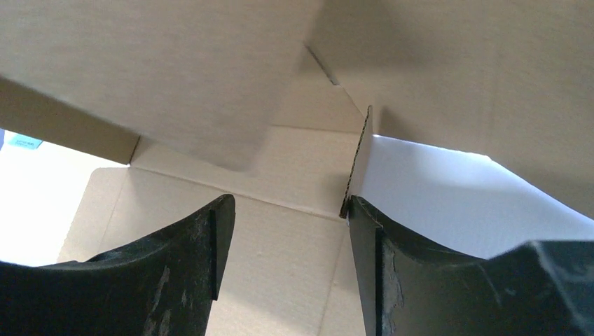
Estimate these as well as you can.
Prompt: I want the depth gap: how far behind pixel (325, 296) is pixel (308, 135) in cm? Leave out the unit.
Response: 3.9

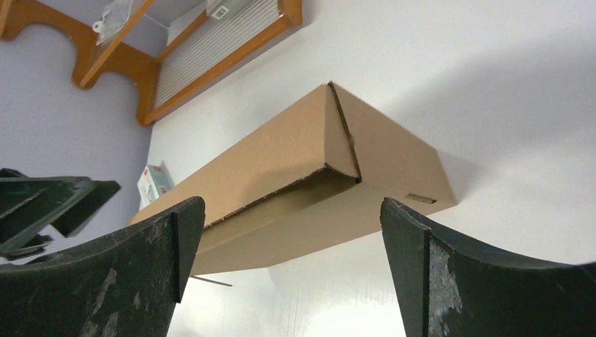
Prompt: I want the depth gap: how far behind pixel (449, 309) is pixel (490, 206) in cm? Leave out the unit.
Response: 18.4

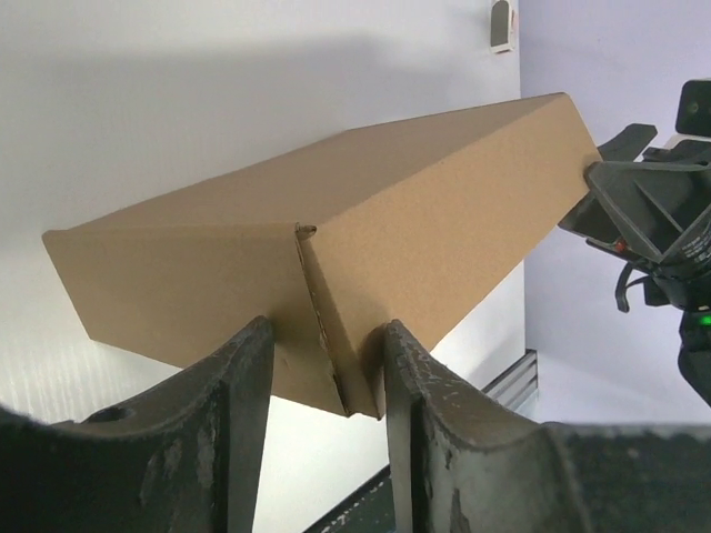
Prompt: I want the depth gap: how far behind pixel (319, 264) is pixel (536, 345) in cm? Leave out the unit.
Response: 69.7

